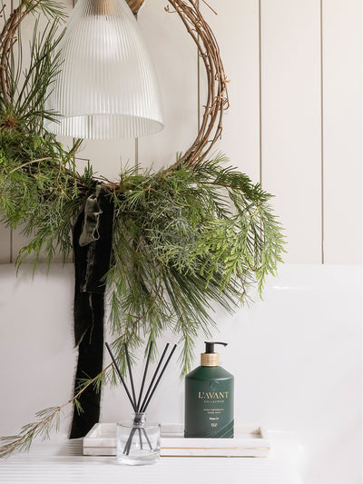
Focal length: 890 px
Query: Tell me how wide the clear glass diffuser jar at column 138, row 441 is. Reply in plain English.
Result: Around 0.07 m, I'd say.
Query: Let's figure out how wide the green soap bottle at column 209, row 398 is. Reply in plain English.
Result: I'd say 0.08 m.
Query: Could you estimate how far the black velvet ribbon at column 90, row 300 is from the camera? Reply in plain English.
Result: Somewhere near 1.73 m.
